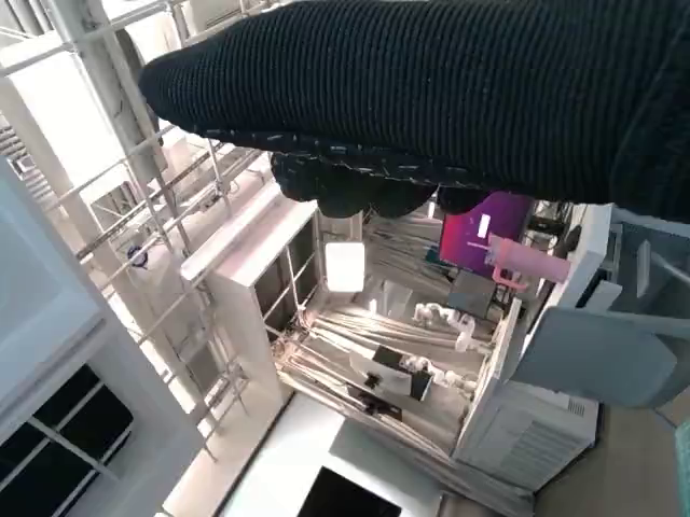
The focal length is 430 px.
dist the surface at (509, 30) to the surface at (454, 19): 0.8 centimetres.
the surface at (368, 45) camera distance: 6.7 centimetres.
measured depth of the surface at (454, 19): 6.4 centimetres.
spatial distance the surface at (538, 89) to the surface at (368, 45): 2.6 centimetres.
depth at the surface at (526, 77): 6.1 centimetres.
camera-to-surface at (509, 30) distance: 6.1 centimetres.
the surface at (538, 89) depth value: 6.1 centimetres.
